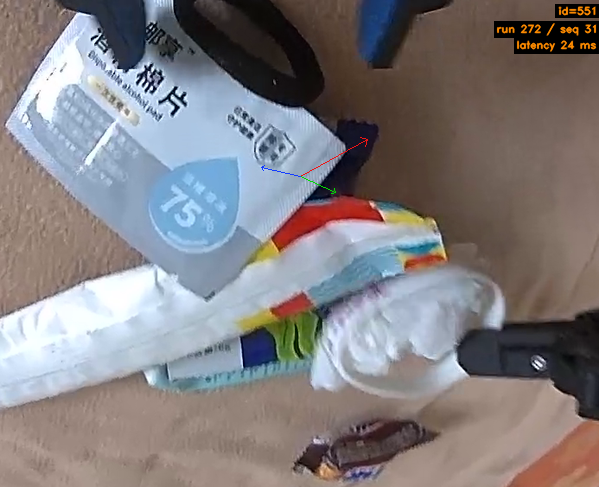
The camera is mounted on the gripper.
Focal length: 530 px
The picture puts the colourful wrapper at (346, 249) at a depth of 148 millimeters.
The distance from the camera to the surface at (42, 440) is 215 millimeters.
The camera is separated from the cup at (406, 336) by 173 millimeters.
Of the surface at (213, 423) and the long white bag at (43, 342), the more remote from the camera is the surface at (213, 423).
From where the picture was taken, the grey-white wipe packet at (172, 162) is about 131 millimeters away.
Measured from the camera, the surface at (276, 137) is 133 millimeters away.
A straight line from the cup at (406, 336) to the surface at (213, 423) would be 110 millimeters long.
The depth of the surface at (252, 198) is 137 millimeters.
